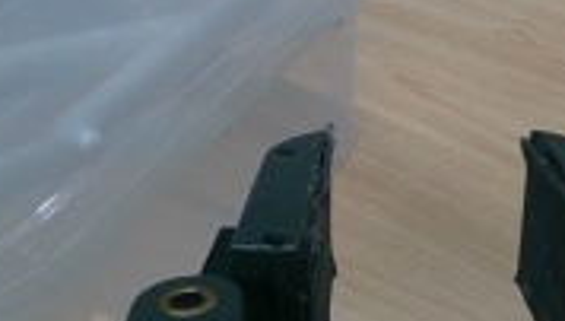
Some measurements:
Question: Order the point at (306, 249) and the point at (77, 7) by distance to the camera: which is closest?
Answer: the point at (306, 249)

Question: Order the point at (515, 96) and the point at (65, 179) by distance to the camera: which is closest?
Answer: the point at (65, 179)

Question: Order the point at (544, 211) and the point at (398, 61) by distance to the camera: which is closest?
Answer: the point at (544, 211)

Question: Camera distance of the point at (55, 33)?
Answer: ~16.4 cm

Question: Between the point at (306, 249) and the point at (55, 33), what's the distance?
Answer: ~10.9 cm

Question: How far are the point at (544, 211) and the point at (398, 61) from each other?
Answer: ~26.4 cm

